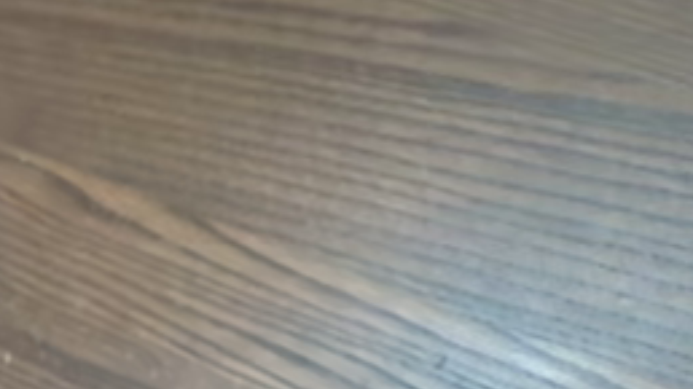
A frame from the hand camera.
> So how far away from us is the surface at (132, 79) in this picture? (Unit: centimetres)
40.1 centimetres.
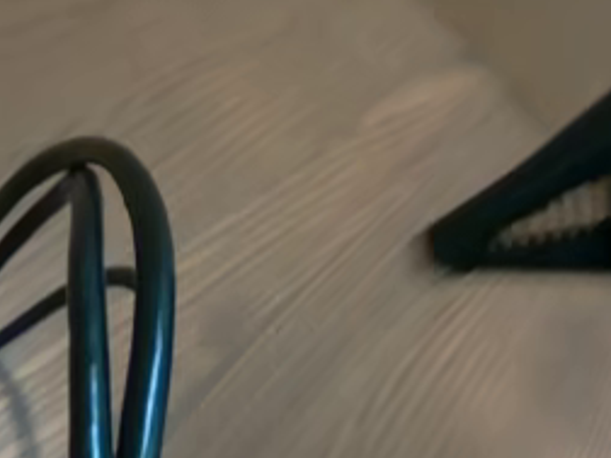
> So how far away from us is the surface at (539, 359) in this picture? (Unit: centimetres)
71.1 centimetres.
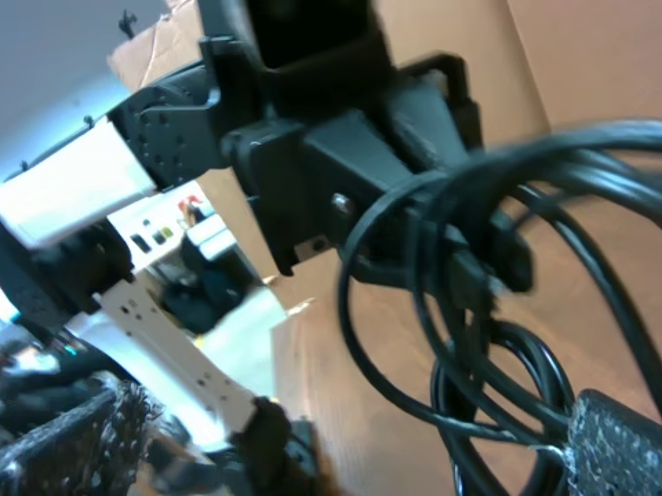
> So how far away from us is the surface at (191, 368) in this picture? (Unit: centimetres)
46.7 centimetres.
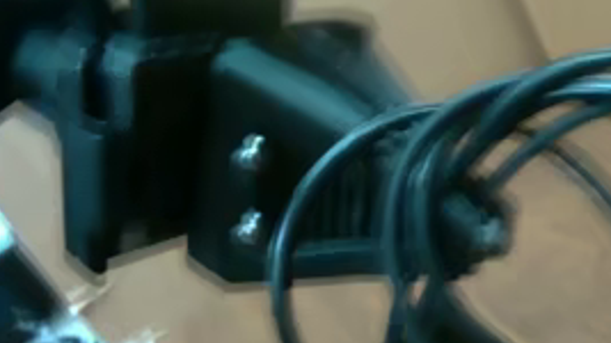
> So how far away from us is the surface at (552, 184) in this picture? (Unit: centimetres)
84.6 centimetres.
